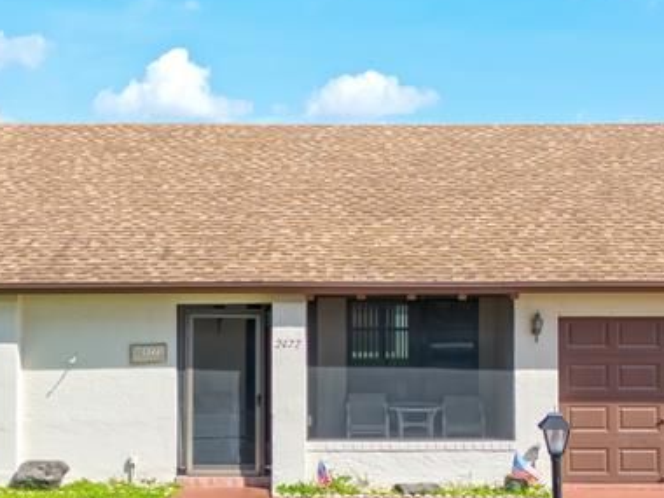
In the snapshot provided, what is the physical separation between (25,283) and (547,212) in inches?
293

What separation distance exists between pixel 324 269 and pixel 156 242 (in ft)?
8.12

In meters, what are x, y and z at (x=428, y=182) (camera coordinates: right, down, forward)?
(1.58, -1.08, 13.23)

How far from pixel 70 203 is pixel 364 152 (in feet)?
16.7

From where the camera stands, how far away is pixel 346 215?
12150mm

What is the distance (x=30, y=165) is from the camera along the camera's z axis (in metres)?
13.7

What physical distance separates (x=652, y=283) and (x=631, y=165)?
3998mm

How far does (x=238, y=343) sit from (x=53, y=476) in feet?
9.61

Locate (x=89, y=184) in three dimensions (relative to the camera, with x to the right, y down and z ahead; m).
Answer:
(-3.88, -1.03, 13.09)

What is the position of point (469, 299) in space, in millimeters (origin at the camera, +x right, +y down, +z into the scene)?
(2054, 763, 12114)

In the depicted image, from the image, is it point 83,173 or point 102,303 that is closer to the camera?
point 102,303

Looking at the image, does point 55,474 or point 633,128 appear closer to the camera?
point 55,474

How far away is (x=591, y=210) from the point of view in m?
12.2

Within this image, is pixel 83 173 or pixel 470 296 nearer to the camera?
pixel 470 296

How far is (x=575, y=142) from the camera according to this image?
14789mm

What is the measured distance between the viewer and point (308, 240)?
37.5ft

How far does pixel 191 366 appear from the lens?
1104 cm

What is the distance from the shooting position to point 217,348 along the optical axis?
11.1 meters

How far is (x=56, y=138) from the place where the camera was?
48.5 feet

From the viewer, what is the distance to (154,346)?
10.9 metres

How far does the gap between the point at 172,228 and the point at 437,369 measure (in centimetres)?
436
